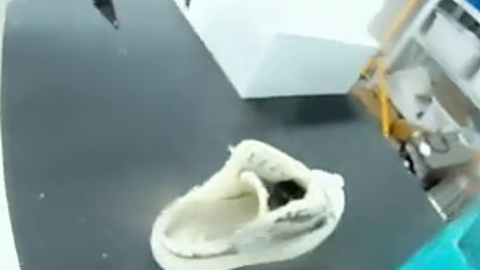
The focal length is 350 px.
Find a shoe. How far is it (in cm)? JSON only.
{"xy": [267, 210], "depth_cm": 34.7}
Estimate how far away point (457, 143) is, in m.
1.93
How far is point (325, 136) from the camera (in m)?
0.62
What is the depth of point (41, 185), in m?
0.32
